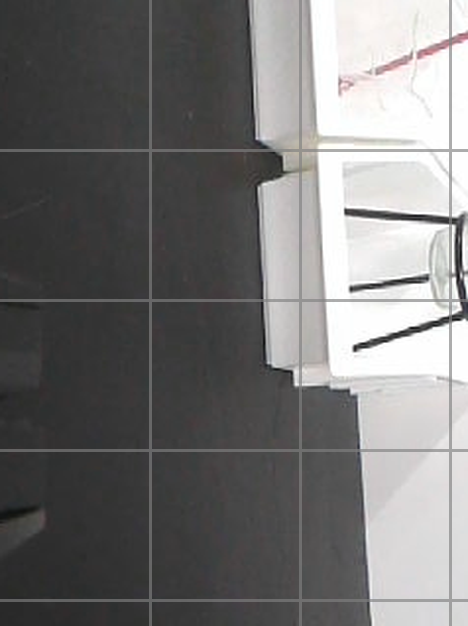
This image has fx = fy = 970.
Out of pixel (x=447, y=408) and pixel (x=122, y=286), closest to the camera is pixel (x=122, y=286).
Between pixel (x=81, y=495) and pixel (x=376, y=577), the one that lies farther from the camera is pixel (x=376, y=577).
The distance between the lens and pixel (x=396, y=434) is 86 cm.
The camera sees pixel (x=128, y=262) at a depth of 53 cm.
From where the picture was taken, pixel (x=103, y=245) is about 51 cm away.
